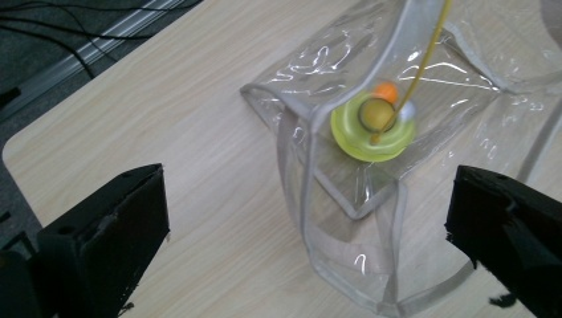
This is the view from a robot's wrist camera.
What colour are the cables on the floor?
The cables are black.
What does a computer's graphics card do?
It processes and produces the images shown on the screen.
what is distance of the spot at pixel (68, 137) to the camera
349 mm
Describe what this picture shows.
A clear plastic bag with a round object and small balls in it lies on a light wooden table between two dark gripper fingers.
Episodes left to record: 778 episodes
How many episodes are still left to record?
778 episodes
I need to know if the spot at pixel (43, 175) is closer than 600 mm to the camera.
yes
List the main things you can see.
Table, clear bag, yo-yo-like round object, small balls, cables, gripper fingers
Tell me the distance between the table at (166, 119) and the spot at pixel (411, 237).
318 mm
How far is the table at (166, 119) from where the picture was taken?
350 mm
